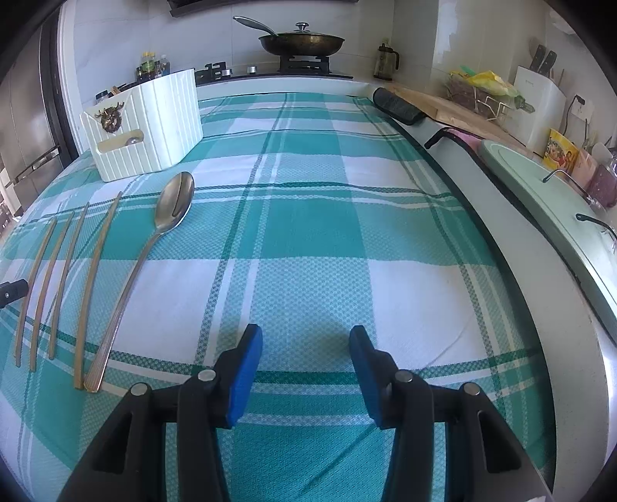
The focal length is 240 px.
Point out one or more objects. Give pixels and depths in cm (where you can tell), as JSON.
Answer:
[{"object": "green tray", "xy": [540, 181]}, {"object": "chopsticks", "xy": [94, 263]}, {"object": "cutting board", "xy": [453, 107]}, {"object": "knife block", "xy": [540, 100]}, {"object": "lidded pan", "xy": [301, 40]}, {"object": "holder", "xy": [146, 123], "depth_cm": 19.5}]

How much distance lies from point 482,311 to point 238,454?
0.172 m

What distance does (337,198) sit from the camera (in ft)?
0.669

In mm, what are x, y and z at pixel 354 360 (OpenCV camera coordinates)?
(24, 44, 103)

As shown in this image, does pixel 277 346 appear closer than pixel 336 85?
Yes

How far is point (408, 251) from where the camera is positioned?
16.4 centimetres

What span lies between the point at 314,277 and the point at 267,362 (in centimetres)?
6.1

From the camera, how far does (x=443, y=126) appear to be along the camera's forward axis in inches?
8.77

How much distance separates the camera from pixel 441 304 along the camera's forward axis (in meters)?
0.135

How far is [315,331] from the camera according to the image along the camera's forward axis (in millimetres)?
126

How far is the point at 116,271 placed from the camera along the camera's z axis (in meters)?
0.147

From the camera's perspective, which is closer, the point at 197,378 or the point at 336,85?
the point at 197,378

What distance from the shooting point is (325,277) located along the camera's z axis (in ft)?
0.489

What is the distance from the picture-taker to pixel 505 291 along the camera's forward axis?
0.136 m

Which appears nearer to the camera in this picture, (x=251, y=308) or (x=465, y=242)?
(x=251, y=308)

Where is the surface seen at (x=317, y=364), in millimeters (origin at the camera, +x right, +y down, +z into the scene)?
(7, 50, 115)

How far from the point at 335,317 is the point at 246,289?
5.6 cm

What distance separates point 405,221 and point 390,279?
2.65 inches
